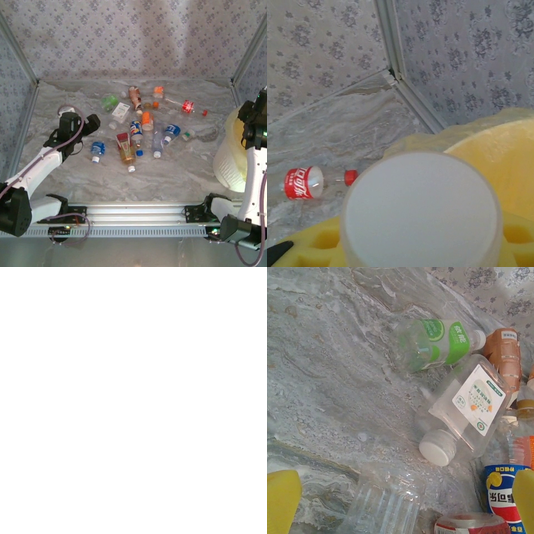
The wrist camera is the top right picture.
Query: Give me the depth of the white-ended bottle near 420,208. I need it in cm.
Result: 5.9 centimetres
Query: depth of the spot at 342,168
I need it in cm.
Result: 48.5 centimetres
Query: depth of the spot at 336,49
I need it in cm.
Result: 55.0 centimetres
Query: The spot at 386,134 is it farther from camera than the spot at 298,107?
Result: no
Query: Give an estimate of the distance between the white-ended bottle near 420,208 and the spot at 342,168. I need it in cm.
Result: 44.9 centimetres
